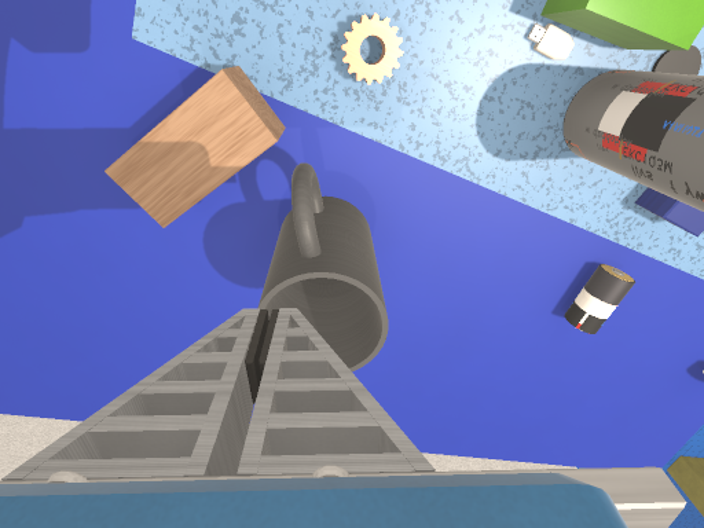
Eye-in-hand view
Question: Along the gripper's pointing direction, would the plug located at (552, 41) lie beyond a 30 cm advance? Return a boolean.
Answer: False

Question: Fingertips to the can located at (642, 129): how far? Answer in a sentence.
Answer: The can located at (642, 129) sits 19.3 cm from the gripper's fingertips.

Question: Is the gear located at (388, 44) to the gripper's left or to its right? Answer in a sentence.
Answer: Measured against the claw, the gear located at (388, 44) lies right.

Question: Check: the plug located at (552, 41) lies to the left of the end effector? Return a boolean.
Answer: False

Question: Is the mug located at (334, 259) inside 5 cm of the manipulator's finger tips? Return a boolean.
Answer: False

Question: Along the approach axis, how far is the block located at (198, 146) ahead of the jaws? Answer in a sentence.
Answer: In the pointing direction, the distance still to close between the jaws and the block located at (198, 146) is 13.2 cm.

